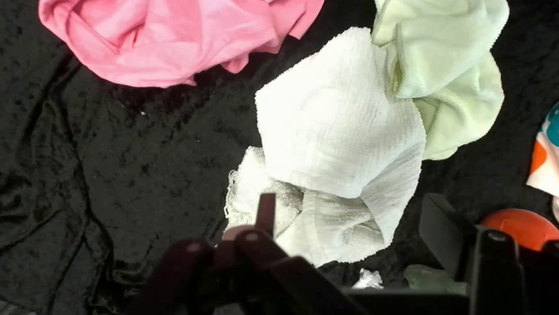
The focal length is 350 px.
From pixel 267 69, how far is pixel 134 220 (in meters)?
0.25

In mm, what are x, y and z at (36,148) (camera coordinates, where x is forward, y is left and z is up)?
(437, 297, 11)

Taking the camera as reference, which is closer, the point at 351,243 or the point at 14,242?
the point at 351,243

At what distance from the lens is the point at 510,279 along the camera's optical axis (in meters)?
0.09

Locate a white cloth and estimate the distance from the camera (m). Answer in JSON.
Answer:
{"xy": [332, 122], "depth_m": 0.341}

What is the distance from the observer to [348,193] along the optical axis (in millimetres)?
319

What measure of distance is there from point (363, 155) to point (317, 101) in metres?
0.07

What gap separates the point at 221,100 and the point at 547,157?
0.38 m

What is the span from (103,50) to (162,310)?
37.4 centimetres

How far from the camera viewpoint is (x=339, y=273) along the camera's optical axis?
44.1 centimetres

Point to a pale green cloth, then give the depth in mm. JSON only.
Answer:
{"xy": [447, 50], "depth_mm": 310}

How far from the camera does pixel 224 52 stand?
0.34 metres

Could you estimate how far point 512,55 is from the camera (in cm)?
39.4

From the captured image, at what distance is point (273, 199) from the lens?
0.504 feet

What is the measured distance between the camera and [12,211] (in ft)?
1.48

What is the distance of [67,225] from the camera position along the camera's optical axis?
45.4 cm

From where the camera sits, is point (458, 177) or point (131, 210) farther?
point (131, 210)

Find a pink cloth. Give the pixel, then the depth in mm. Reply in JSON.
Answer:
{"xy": [178, 31], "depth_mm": 362}

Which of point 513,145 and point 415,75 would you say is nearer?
point 415,75

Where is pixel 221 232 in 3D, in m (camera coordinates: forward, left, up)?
(0.444, 0.073, -0.094)
